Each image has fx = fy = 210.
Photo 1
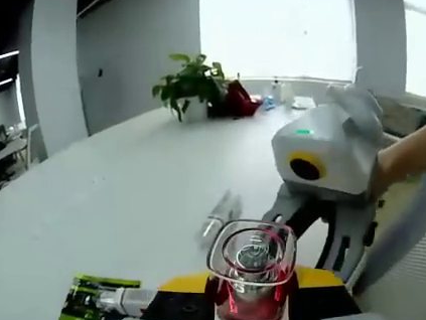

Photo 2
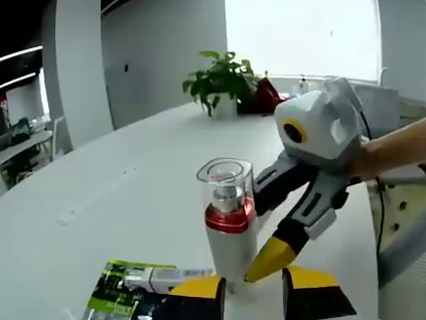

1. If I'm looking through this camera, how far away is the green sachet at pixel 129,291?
About 0.227 m
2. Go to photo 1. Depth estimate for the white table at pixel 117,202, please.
About 0.438 m
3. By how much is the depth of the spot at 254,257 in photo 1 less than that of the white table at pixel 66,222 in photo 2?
0.303 m
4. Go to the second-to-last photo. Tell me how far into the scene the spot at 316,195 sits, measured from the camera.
About 0.157 m
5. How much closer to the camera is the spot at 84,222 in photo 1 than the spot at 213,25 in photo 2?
1.917 m
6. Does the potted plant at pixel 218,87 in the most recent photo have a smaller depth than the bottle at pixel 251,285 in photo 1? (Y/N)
N
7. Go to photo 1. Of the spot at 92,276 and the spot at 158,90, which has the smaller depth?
The spot at 92,276
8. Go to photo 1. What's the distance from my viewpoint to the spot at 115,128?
About 1.194 m
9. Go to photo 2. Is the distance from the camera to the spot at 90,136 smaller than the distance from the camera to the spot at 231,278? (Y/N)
N
